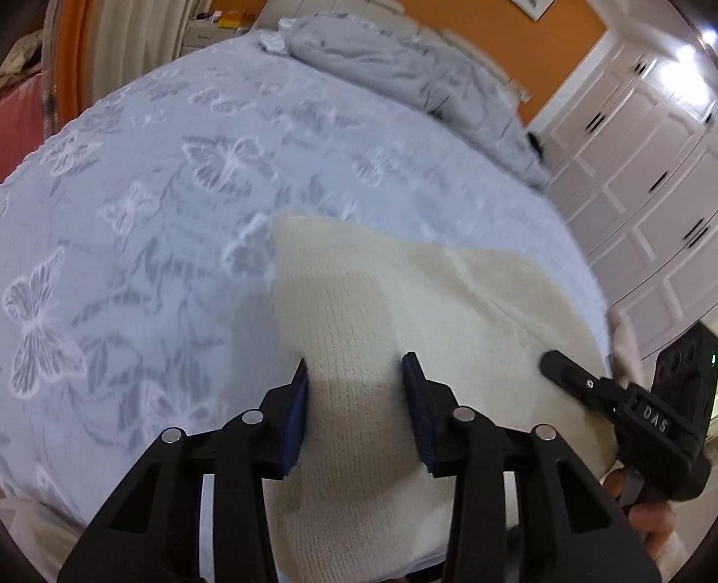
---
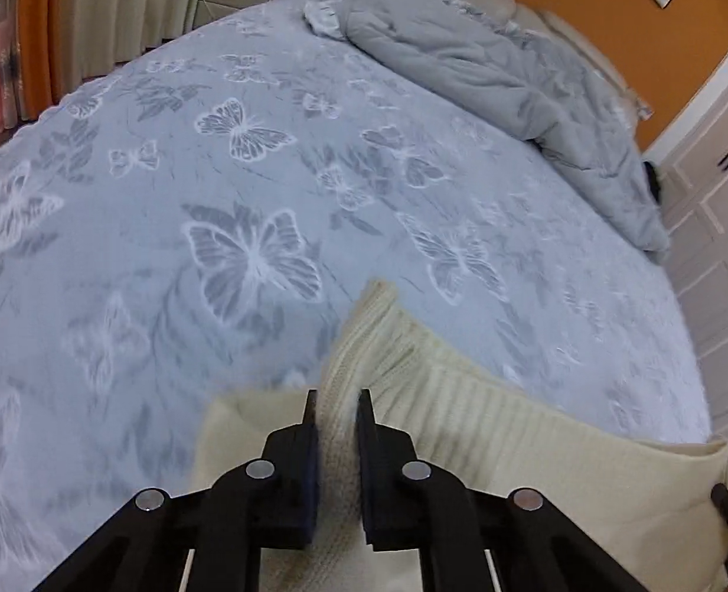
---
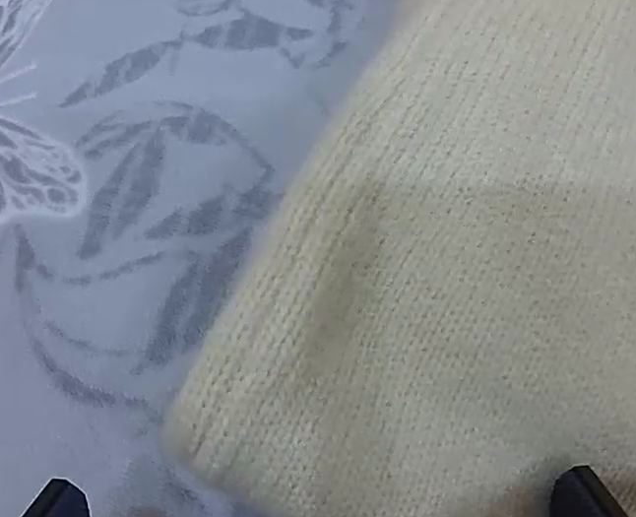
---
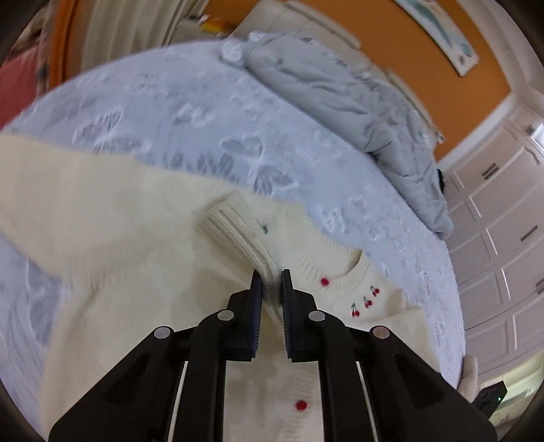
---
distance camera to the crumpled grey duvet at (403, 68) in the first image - 90 centimeters.
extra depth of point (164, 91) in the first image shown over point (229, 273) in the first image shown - 10 centimeters.
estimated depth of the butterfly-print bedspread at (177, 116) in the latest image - 29 centimeters.
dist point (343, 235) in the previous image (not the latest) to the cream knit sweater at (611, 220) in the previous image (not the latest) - 5 centimeters.
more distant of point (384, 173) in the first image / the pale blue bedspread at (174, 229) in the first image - Point (384, 173) in the first image.
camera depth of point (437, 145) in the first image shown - 73 centimeters.
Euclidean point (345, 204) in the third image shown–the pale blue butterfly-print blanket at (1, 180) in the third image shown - 11 centimeters.
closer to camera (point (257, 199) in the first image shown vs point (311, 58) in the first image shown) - Point (257, 199) in the first image shown.
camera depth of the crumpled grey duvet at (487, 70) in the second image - 87 centimeters.
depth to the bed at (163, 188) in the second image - 30 centimeters.
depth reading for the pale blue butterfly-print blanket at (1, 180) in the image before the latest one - 16 centimeters.
